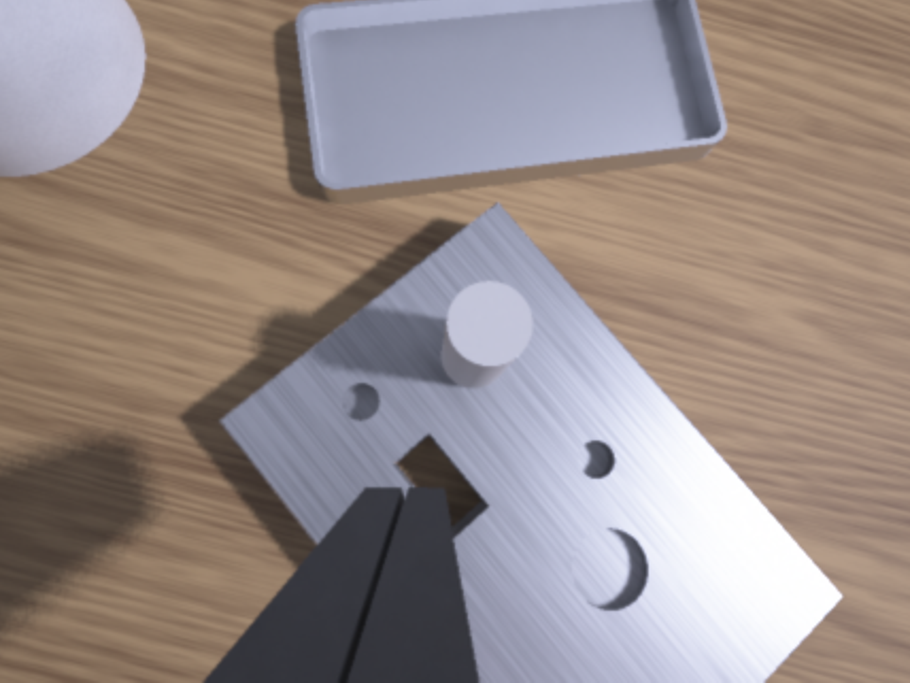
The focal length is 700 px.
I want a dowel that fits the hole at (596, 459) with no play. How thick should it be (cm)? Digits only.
0.8

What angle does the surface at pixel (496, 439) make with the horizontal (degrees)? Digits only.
0

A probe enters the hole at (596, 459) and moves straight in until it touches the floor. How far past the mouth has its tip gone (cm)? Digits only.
0.6

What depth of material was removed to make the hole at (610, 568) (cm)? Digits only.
0.4

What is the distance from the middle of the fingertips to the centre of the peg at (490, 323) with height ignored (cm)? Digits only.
3.3

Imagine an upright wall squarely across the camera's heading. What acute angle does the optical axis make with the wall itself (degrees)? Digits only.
9

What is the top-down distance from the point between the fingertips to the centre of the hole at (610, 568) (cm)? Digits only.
4.2

